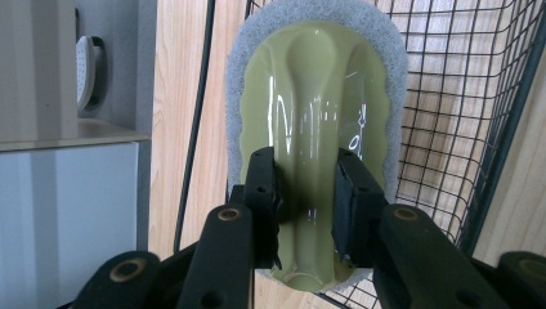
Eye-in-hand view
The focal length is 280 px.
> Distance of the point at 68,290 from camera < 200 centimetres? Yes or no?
Yes.
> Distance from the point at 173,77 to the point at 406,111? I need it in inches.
10.6 inches.
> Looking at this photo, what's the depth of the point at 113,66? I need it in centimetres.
152.6 centimetres.
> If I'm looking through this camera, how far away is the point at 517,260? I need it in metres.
0.060 metres.
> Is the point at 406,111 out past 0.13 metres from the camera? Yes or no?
Yes.
